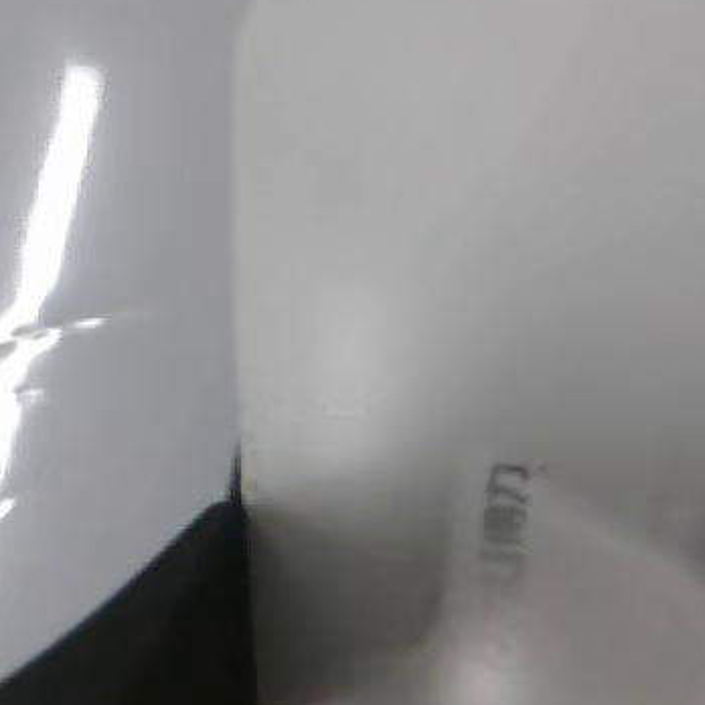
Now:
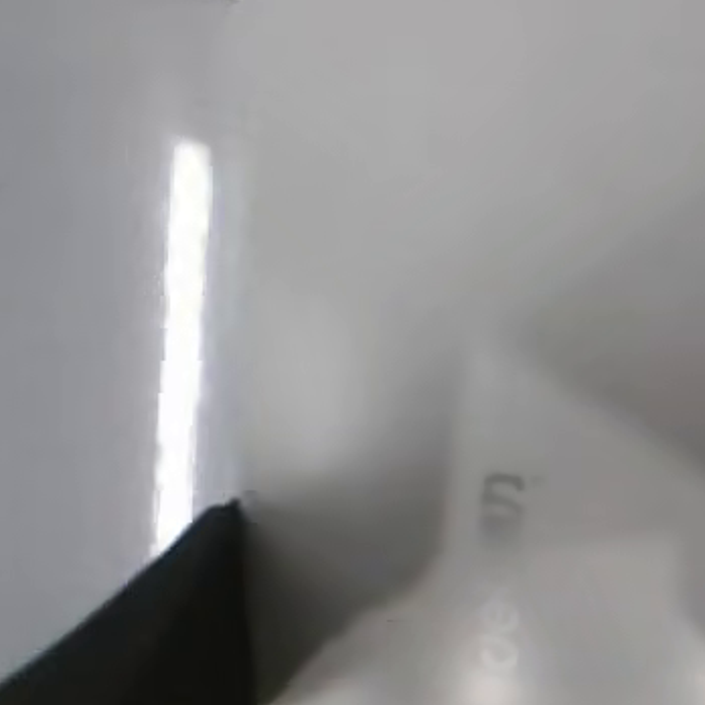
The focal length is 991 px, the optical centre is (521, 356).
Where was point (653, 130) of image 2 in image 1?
out of view
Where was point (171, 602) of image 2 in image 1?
on the gripper
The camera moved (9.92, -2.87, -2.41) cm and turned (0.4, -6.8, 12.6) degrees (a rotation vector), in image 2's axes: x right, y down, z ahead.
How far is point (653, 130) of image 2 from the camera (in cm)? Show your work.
In image 1: out of view, so can't triangulate
Depth by eye: about 9.4 cm
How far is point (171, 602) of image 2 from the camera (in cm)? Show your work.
In image 1: it moves with the camera, so can't triangulate
Depth by eye: about 9.1 cm
